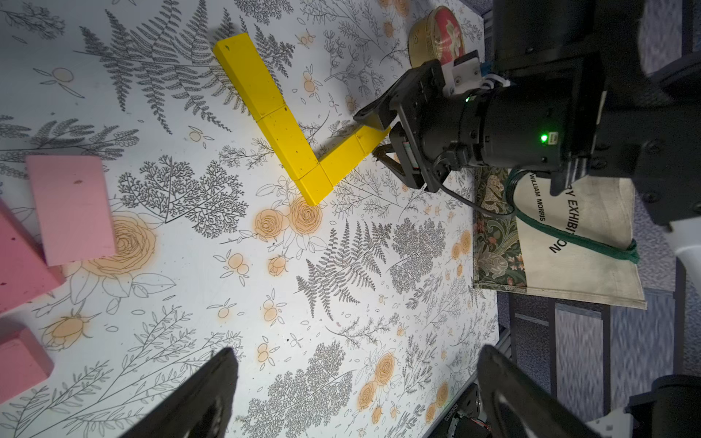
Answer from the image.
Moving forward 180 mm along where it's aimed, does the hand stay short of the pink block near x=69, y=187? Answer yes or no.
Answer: no
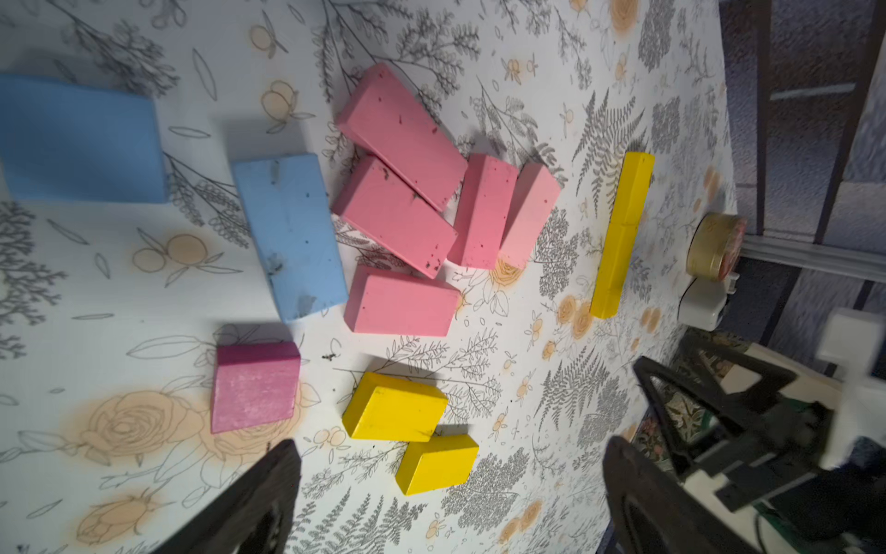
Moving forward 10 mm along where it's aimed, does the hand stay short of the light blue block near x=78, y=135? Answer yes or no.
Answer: yes
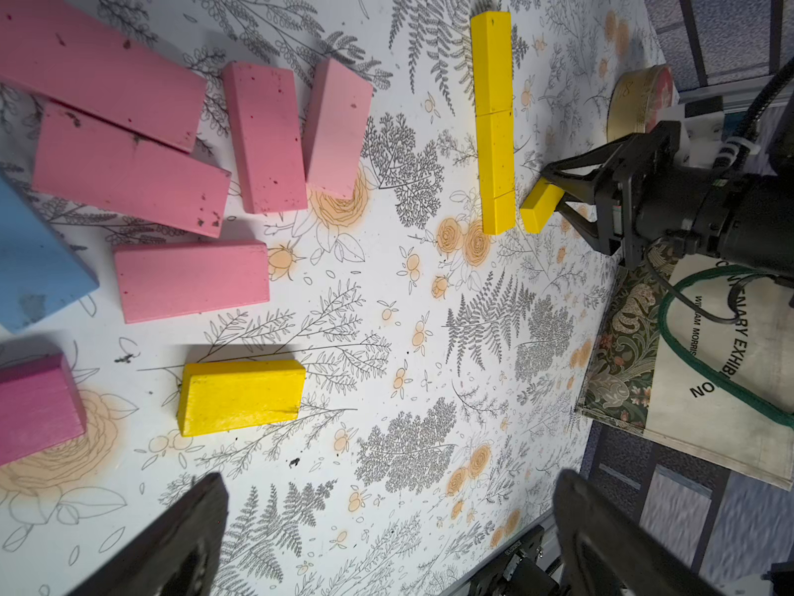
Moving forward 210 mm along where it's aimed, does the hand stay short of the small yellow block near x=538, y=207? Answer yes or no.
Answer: yes
